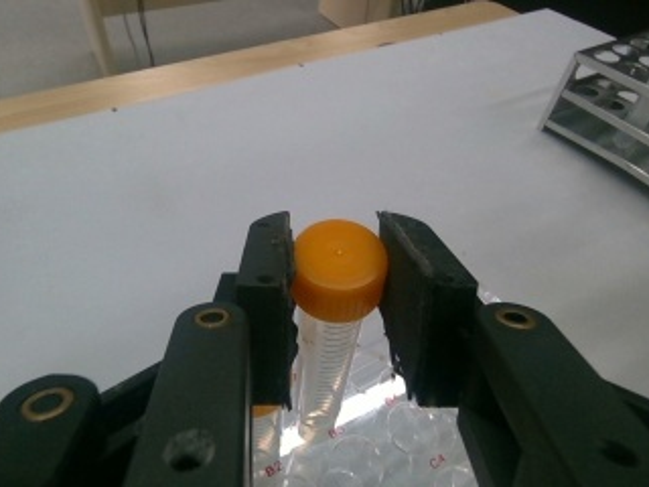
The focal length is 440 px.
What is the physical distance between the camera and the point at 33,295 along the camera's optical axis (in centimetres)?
25.4

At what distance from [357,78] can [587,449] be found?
45.8cm

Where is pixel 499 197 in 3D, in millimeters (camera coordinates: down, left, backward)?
(-35, -135, -353)

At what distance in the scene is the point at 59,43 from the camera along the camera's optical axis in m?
1.939

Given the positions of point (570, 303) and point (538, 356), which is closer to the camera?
point (538, 356)

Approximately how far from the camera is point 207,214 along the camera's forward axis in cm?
31.4

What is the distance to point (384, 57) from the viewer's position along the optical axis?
0.501 metres

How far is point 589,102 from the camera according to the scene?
1.229 feet

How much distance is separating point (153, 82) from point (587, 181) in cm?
42.9

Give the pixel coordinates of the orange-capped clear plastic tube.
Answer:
[333, 315]

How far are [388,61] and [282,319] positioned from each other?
1.561 ft

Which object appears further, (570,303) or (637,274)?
(637,274)

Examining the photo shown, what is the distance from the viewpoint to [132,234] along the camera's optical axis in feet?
0.966

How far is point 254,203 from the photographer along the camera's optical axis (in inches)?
12.77

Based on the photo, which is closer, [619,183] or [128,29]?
[619,183]

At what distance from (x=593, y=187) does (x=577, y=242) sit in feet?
0.236

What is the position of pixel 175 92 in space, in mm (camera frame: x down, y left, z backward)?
(-160, 158, -453)

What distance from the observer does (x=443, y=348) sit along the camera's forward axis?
0.083 meters
